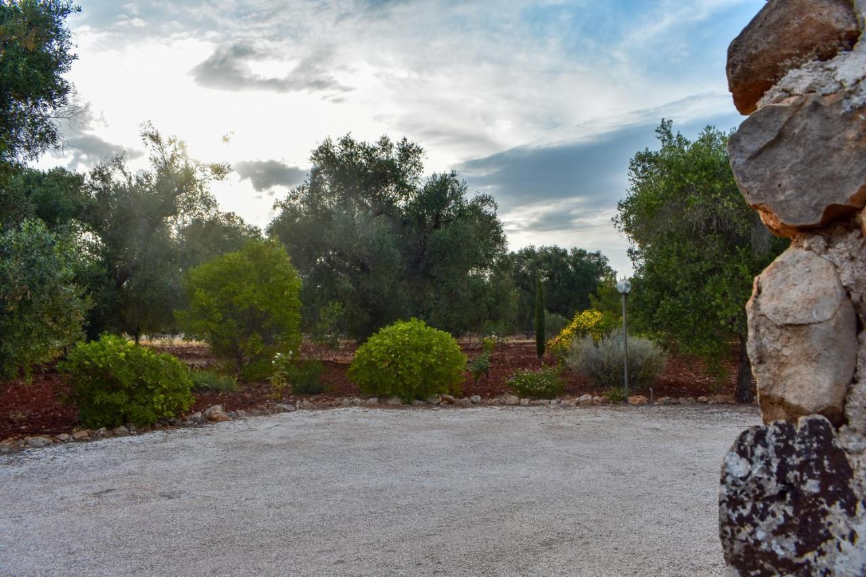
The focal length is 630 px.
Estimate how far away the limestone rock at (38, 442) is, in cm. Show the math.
Endpoints: (24, 442), (53, 440)
Actual size ~ 38.1 cm
Size in the image = sqrt((53 - 24)**2 + (442 - 440)**2) = 29 px
Depth = focal length * actual size / size in the image = 630 * 38.1 / 29 = 827.7 cm
